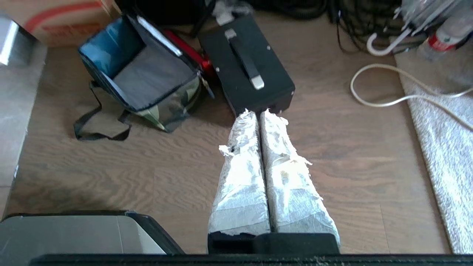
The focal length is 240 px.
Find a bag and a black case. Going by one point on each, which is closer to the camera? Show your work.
Bag: pixel (138, 67), depth ≈ 81.0 cm
Black case: pixel (238, 51), depth ≈ 62.1 cm
Comparison: 62.1 < 81.0
Answer: black case
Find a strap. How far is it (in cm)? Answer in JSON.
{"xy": [96, 136], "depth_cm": 74.6}
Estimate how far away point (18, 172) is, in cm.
73.2
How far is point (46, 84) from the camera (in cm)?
83.0
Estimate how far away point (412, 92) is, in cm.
71.0
